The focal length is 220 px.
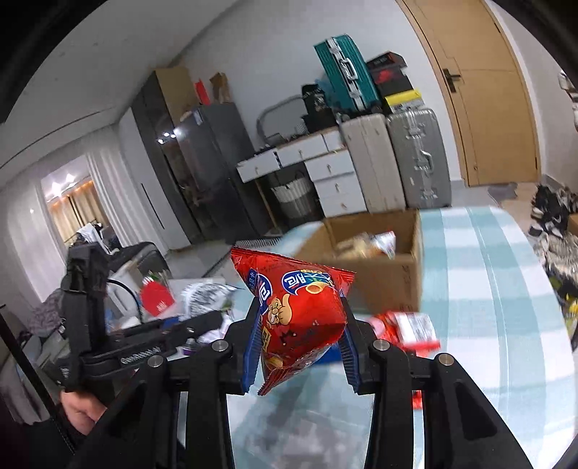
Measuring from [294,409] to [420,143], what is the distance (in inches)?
64.22

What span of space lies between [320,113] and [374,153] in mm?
517

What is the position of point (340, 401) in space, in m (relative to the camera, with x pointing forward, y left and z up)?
(0.222, -0.050, -0.186)

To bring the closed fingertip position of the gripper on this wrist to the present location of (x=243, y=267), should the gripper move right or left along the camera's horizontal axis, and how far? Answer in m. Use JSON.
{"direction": "left", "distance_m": 0.040}

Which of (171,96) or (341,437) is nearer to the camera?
(341,437)

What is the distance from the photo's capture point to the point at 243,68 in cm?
179.0

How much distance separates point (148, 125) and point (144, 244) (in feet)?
6.050

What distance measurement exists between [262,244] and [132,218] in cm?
244.4

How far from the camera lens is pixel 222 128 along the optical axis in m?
1.943

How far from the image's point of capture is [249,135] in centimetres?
223.8

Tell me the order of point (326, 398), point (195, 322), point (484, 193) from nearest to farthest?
point (195, 322) → point (326, 398) → point (484, 193)

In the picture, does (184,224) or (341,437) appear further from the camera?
(184,224)

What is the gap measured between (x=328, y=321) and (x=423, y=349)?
0.211 meters

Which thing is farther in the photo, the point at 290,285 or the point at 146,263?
the point at 146,263

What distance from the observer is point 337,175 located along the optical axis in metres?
1.663

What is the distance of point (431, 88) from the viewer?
1.305m

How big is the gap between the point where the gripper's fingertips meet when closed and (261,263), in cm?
3.8

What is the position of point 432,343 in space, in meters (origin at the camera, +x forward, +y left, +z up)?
(0.227, -0.168, -0.118)

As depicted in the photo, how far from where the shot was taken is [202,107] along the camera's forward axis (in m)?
1.710

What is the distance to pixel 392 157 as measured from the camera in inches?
55.15

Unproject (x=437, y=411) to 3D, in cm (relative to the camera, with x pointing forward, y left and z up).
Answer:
(4.6, -4.4, -5.1)

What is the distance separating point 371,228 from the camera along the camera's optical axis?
436 millimetres

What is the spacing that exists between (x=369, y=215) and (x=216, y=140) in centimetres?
202.2

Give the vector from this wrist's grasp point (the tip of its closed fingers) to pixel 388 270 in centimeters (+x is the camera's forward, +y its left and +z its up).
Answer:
(14.6, -11.5, 1.0)

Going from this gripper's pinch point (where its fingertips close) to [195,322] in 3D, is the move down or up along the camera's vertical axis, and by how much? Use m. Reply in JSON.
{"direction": "down", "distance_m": 0.028}

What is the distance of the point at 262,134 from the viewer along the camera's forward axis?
84.02 inches

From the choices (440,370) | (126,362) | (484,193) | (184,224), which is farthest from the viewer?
(184,224)
